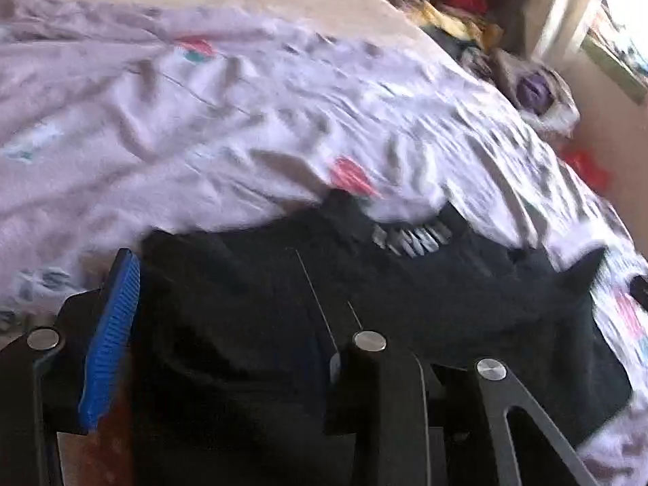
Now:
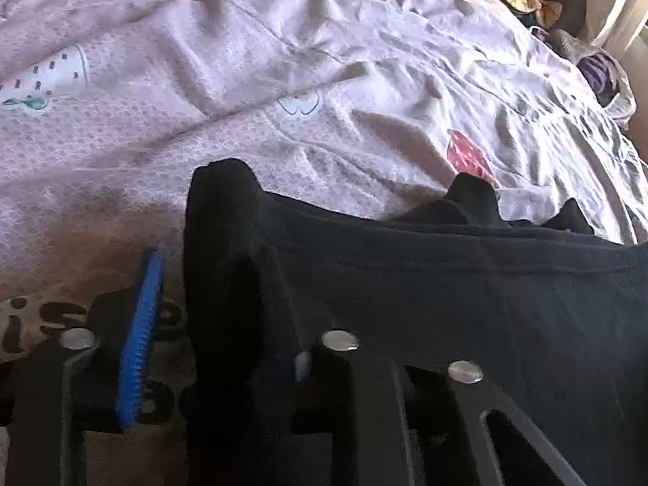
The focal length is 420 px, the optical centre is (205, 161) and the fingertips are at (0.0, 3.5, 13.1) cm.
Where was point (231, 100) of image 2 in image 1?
[159, 149]
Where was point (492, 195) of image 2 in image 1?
[363, 202]
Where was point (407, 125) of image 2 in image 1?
[292, 157]
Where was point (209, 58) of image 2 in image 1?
[144, 119]
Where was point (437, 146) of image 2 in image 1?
[318, 170]
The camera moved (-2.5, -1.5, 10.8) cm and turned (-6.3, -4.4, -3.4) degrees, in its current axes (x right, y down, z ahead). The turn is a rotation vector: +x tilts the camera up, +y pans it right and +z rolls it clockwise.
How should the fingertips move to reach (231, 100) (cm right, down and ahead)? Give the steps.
Same point in image 1: (159, 149)
Lens distortion: small
Corrected for the turn = (159, 149) rotated by (6.3, 4.4, 3.4) degrees = (193, 101)
Parallax in x = 193 − 231 = -38 px
Pixels from centre = 193 − 205 = -12 px
Depth = (focal length × move right − pixels from centre × move ahead) ÷ parallax = (420 × (-2.5) − (-12) × 10.8) ÷ (-38) = (-1050 − (-129.6)) ÷ (-38) = -920.4 ÷ (-38) = 24.2 cm
Right of the camera = (x − centre x) × depth ÷ focal length = (231 − 205) × 24.2 ÷ 420 = 1.5 cm
Down from the camera = (y − centre y) × depth ÷ focal length = (100 − 161) × 24.2 ÷ 420 = -3.5 cm
From the fingertips = (right, down, depth) − fingertips = (1.5, -3.5, 24.2) − (0.0, 3.5, 13.1) = (1.5, -7.0, 11.1) cm
Between the fingers? no
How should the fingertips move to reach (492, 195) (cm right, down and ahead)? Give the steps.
Same point in image 1: (363, 202)
Lens distortion: too large to triangulate
Depth ≈ 19.6 cm
Right of the camera ≈ 16.2 cm
Down from the camera ≈ 2.0 cm
From the fingertips = (right, down, depth) − fingertips = (16.2, 2.0, 19.6) − (0.0, 3.5, 13.1) = (16.2, -1.5, 6.5) cm
Between the fingers? no
